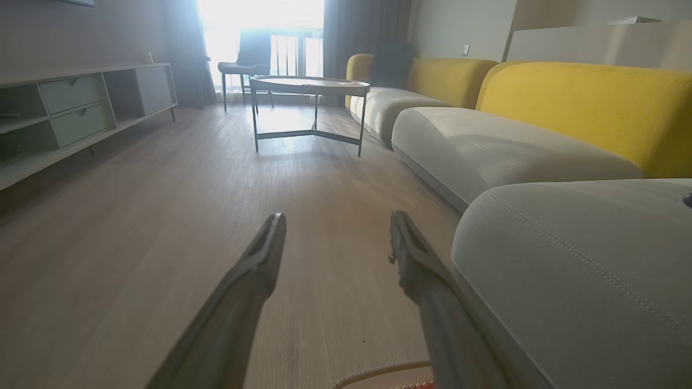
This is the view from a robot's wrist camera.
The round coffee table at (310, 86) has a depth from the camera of 59.0 inches.
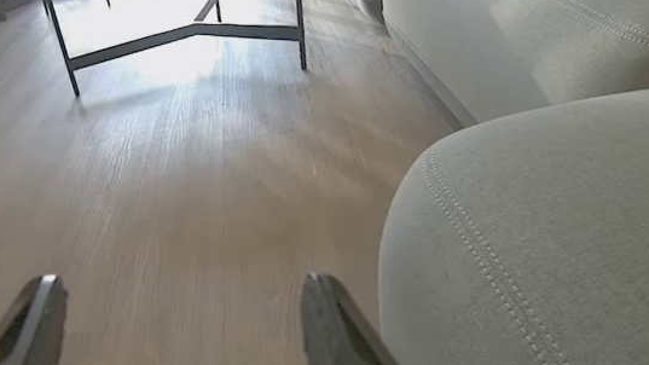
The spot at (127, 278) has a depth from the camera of 36.1 inches.
